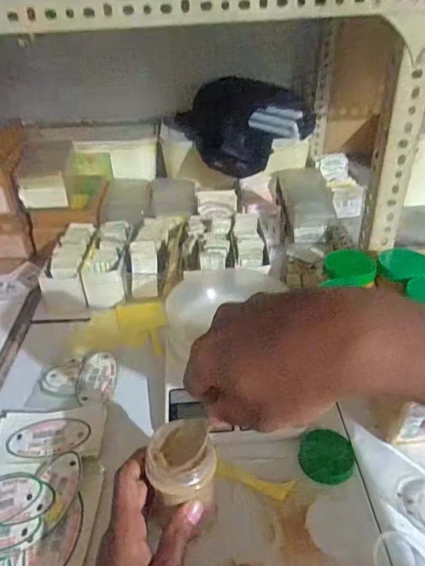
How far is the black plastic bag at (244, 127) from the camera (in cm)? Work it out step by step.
Edge pixels: (206, 165), (293, 91)
True size: about 19.9 cm
Apparent size = sqrt((293 - 206)^2 + (165 - 91)^2) = 114 px
Focal length: about 440 px
Depth = focal length * true size / apparent size = 440 * 19.9 / 114 = 76.8 cm
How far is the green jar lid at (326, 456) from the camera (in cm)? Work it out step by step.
Edge pixels: (297, 457), (355, 457)
True size: about 5.7 cm
Apparent size = 355 - 297 = 58 px
Depth = focal length * true size / apparent size = 440 * 5.7 / 58 = 43.2 cm
